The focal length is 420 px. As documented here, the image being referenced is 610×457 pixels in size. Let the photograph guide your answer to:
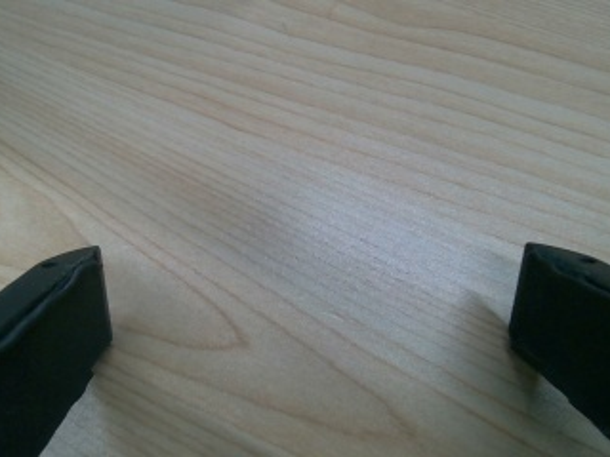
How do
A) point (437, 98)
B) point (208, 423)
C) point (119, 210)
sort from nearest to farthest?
point (208, 423) < point (119, 210) < point (437, 98)

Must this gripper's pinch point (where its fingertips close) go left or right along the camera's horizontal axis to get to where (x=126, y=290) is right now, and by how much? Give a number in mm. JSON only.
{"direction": "left", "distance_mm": 43}

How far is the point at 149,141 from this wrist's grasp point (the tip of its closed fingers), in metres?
0.055

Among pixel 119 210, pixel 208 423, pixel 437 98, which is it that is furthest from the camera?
pixel 437 98

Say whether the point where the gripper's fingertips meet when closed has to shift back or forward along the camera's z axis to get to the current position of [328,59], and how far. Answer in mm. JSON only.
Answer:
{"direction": "forward", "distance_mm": 25}

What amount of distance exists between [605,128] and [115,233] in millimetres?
145

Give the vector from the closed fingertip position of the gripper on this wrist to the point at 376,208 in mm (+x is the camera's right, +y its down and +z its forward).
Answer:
(19, -12, 0)

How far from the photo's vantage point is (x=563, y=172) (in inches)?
4.83

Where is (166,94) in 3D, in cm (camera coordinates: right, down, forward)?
(-4.3, -4.2, 12.6)

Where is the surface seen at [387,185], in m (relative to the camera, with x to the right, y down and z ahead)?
(0.023, -0.012, 0.116)

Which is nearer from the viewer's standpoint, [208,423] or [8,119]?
[208,423]

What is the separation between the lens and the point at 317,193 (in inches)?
4.47

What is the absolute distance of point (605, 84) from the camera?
5.50 inches

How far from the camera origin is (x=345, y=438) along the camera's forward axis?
0.087m

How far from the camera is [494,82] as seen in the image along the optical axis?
0.137m

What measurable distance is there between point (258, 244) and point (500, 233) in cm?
6.3

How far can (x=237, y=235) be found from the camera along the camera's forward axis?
0.349 ft

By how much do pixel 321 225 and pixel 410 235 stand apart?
2.3 centimetres

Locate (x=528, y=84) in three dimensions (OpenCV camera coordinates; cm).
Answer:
(7.1, -4.6, 13.8)

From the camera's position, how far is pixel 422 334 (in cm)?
9.8

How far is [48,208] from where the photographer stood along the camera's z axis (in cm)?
10.6

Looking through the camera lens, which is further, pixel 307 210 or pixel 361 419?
pixel 307 210

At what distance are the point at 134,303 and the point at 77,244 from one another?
0.076ft

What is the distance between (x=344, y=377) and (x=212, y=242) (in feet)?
0.149

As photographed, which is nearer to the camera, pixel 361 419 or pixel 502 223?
pixel 361 419

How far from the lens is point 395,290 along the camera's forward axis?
103mm
